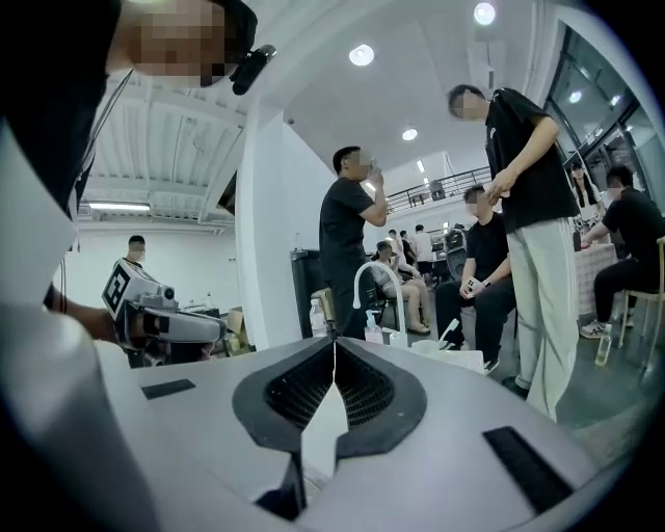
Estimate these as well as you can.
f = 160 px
1. Can you tell if pixel x=340, y=164 is more than 400 mm away from the camera?
Yes.
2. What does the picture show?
A fisheye view over a gripper shows several people in dark tops standing and sitting in a bright indoor space with white walls.
3. Say whether pixel x=265, y=208 sits closer to the lens than the point near x=453, y=324 does.
No.
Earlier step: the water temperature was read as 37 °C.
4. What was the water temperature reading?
The water temperature reading was 37 °C.
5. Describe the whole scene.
The gripper's dark-edged jaws fill the bottom of the view, with a white curved spout and some bottles just beyond them. Several people stand or sit around a large white-walled room, and one person leans in close at the upper left beside a device with a black-and-white marker. There are round ceiling lights, a railing on an upper level and dark windows on the right.
6. So how far away from us is pixel x=350, y=210 in this picture?
About 844 mm.
